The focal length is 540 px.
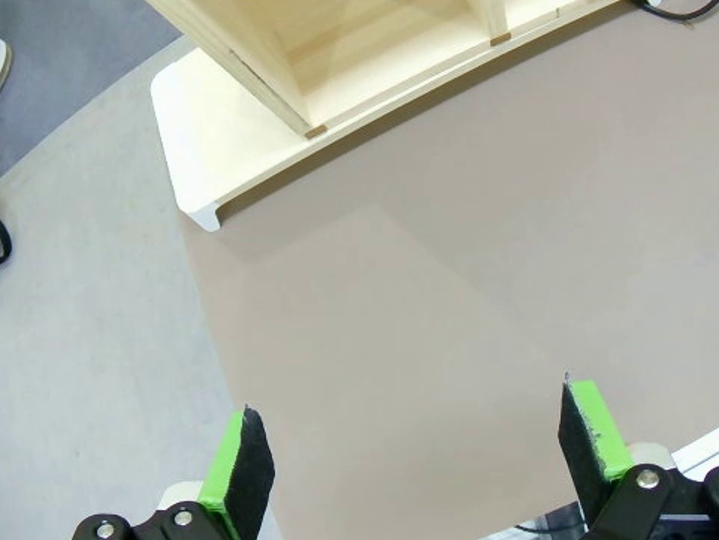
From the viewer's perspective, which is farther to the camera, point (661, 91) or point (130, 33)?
point (130, 33)

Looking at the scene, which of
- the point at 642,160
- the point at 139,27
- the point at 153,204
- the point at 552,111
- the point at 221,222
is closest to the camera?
the point at 642,160

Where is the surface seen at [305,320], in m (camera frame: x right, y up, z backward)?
(-0.053, -0.051, -0.534)

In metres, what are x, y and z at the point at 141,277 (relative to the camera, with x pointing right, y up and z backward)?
(-0.665, -0.026, -1.563)

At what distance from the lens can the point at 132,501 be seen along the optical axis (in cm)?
147.9

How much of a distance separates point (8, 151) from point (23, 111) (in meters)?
0.18

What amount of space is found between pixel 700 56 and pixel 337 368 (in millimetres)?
487

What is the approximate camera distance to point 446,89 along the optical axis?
0.52m

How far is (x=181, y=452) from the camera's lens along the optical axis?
1445mm

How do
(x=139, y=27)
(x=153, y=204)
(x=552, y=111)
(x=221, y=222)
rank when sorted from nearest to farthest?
(x=552, y=111) → (x=221, y=222) → (x=153, y=204) → (x=139, y=27)

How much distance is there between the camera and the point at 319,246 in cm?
54.1

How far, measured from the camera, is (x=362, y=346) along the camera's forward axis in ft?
1.68

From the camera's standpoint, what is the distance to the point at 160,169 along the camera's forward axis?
1.60 meters

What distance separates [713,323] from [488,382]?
21.6 cm

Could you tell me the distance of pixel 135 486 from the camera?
1.48m

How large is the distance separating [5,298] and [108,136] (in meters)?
0.76

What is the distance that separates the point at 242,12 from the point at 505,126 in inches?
10.49

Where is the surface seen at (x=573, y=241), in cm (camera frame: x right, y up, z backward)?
(19.4, 2.5, -46.5)

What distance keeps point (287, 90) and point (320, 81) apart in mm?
51

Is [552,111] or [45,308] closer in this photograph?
[552,111]

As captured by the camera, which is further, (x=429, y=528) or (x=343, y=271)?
(x=343, y=271)

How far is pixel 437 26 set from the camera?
18.14 inches

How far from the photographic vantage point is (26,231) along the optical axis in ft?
5.85
